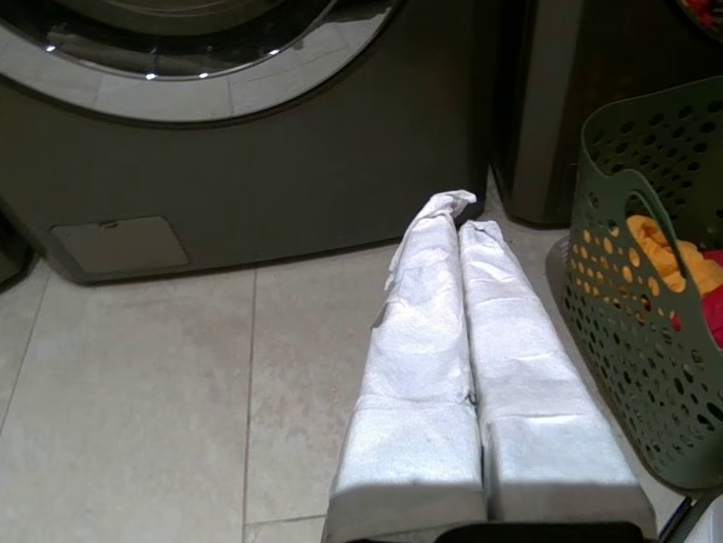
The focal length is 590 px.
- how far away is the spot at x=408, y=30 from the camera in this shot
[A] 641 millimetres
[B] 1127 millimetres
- A
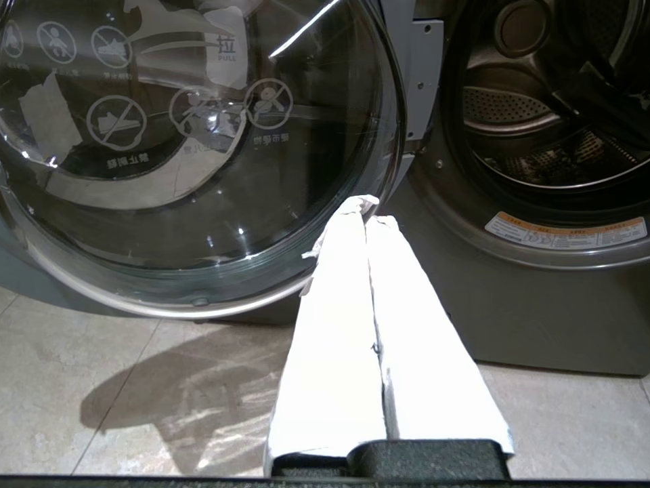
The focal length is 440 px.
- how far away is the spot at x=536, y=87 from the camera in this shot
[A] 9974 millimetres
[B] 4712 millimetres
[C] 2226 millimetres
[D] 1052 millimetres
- D
